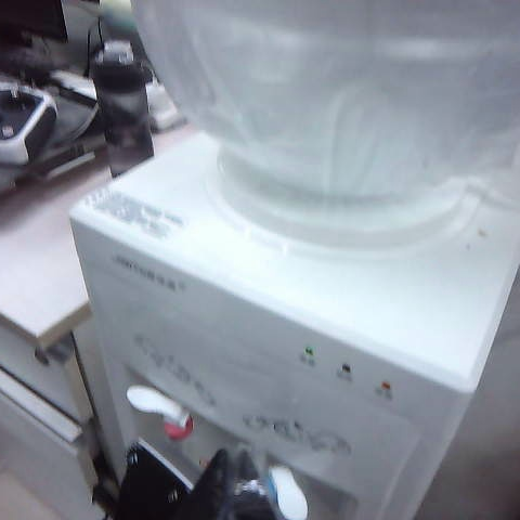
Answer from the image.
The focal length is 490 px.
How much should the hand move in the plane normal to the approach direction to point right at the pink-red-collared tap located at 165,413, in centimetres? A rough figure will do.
In the gripper frame, pointing the fingers straight at the pink-red-collared tap located at 165,413 calls for a shift of 9 cm left and 25 cm down.
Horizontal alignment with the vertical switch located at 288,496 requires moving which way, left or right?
Compared with the jaws, the vertical switch located at 288,496 is off to the right.
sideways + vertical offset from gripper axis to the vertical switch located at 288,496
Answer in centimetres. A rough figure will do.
The sideways and vertical offset from the gripper's axis to the vertical switch located at 288,496 is 2 cm right and 26 cm down.
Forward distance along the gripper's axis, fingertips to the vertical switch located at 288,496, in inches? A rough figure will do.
The gripper's remaining advance to be level with the vertical switch located at 288,496 is 6 in.
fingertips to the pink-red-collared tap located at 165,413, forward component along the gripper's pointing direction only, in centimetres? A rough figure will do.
Along the gripper's pointing direction, the pink-red-collared tap located at 165,413 lies ahead of the fingertips by 23 cm.
